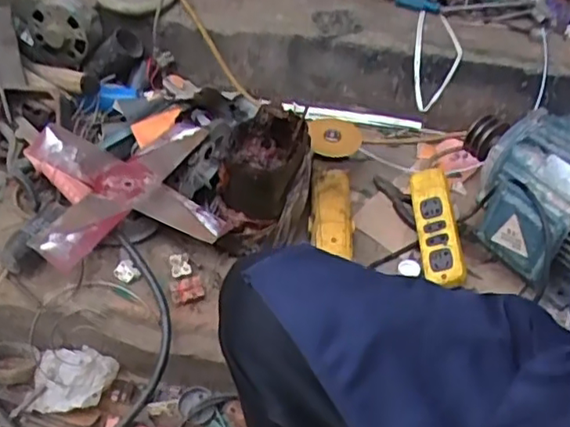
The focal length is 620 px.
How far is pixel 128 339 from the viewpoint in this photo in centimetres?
91.5

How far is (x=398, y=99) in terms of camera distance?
3.960 feet

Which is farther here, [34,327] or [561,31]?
[561,31]

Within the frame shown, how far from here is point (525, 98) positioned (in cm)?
115.8

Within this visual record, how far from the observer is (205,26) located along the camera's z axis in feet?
4.09

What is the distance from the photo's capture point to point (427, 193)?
947 mm

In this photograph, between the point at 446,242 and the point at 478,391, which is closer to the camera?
the point at 478,391

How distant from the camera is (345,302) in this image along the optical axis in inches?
18.61

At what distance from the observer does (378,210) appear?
1.03 m

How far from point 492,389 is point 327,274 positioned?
0.15 m

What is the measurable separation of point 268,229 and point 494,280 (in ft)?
1.14

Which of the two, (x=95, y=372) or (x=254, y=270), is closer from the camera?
(x=254, y=270)

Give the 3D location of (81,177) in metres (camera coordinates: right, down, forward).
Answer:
(-0.309, -0.055, 0.959)

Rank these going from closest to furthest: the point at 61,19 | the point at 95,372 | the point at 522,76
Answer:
the point at 95,372
the point at 522,76
the point at 61,19

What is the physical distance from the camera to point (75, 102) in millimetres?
1135

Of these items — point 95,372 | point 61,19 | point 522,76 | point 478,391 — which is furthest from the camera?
point 61,19

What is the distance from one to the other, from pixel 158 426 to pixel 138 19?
2.506ft

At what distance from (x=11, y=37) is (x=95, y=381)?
703 millimetres

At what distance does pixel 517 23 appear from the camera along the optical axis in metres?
1.20

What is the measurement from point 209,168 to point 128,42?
44.3 centimetres

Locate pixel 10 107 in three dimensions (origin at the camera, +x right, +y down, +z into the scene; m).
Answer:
(-0.458, -0.177, 1.060)

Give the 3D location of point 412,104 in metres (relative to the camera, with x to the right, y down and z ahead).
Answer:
(0.248, -0.213, 1.207)

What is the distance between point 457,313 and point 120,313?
569mm
